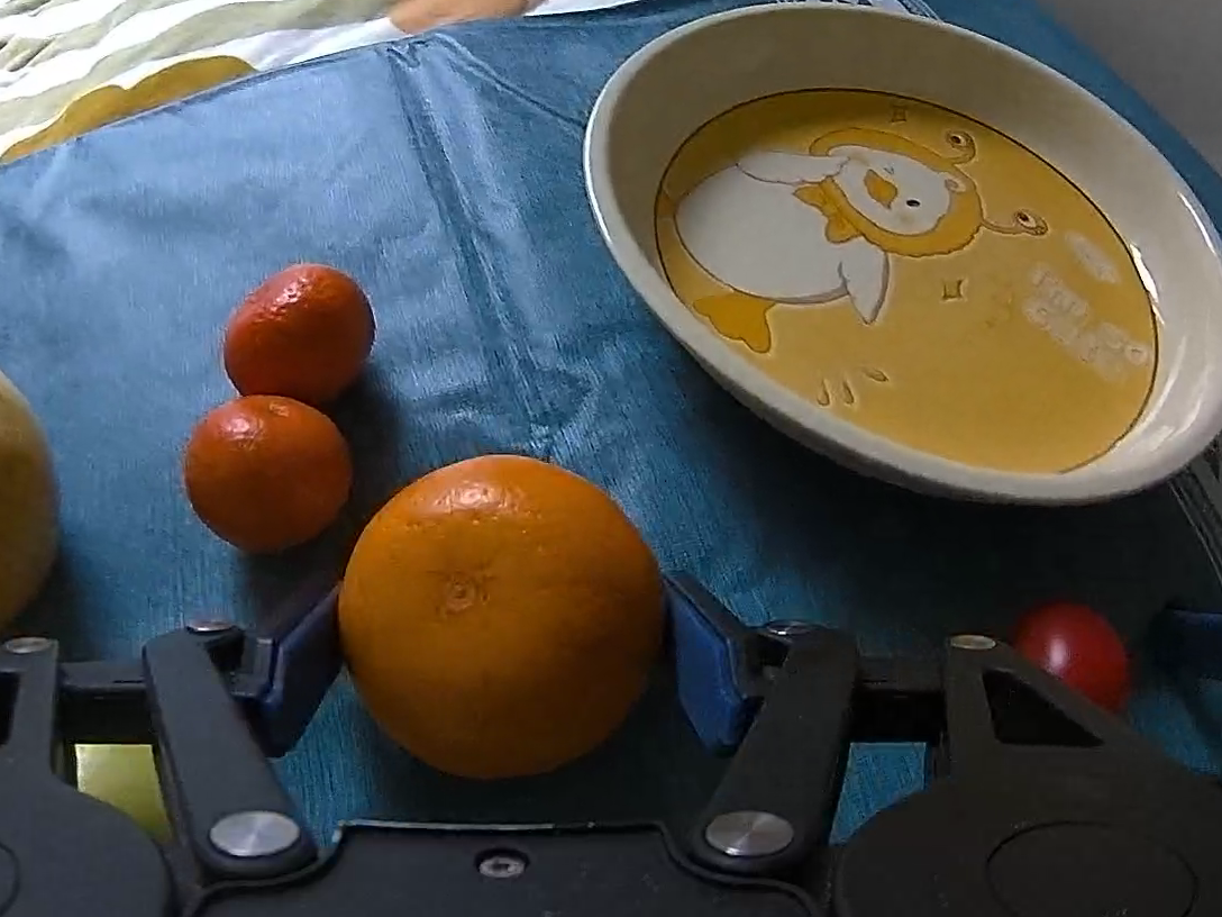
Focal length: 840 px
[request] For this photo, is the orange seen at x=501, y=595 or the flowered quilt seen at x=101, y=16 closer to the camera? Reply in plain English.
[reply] When the orange seen at x=501, y=595 and the flowered quilt seen at x=101, y=16 are compared by distance to the camera, the closer is the orange.
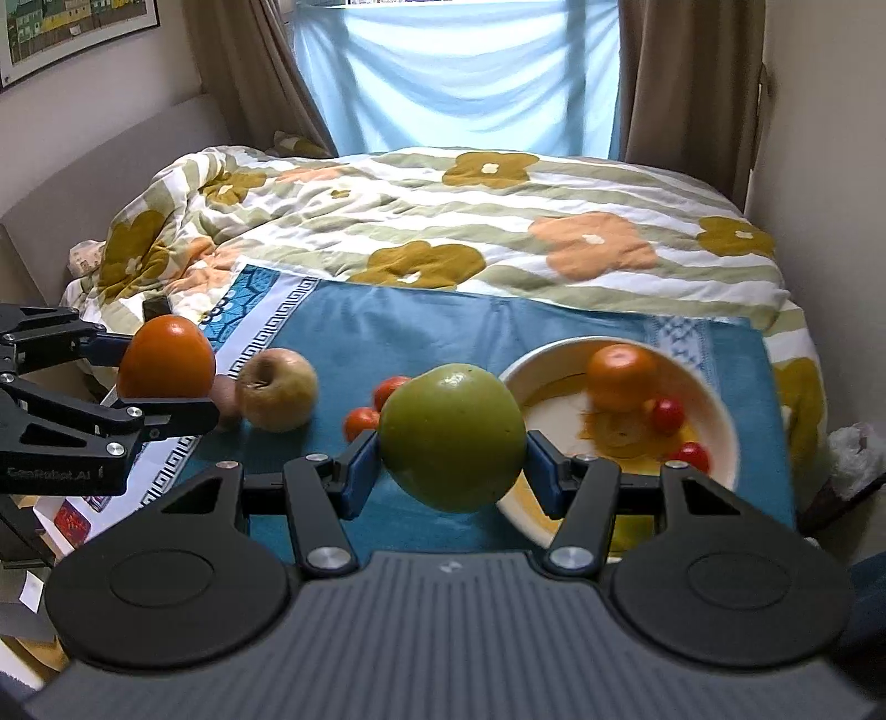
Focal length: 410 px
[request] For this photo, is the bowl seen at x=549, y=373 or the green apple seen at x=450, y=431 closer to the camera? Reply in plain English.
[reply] When the bowl seen at x=549, y=373 and the green apple seen at x=450, y=431 are compared by distance to the camera, the closer is the green apple.
